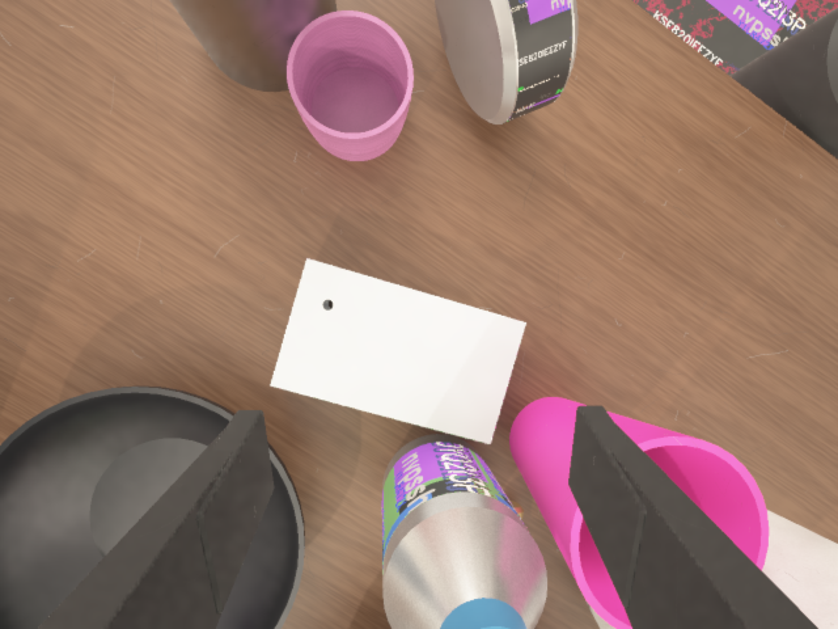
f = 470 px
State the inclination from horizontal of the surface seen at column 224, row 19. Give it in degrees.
90°
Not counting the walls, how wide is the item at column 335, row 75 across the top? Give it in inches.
2.1 in
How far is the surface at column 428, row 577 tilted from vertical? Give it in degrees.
35°
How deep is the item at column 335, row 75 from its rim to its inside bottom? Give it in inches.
1.7 in
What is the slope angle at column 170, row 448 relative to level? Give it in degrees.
0°
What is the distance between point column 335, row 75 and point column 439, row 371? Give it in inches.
6.7 in
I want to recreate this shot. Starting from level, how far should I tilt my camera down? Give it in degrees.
85°
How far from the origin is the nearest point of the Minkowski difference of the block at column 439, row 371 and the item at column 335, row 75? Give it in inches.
2.2 in
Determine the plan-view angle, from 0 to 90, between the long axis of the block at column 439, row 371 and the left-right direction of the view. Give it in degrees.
16°
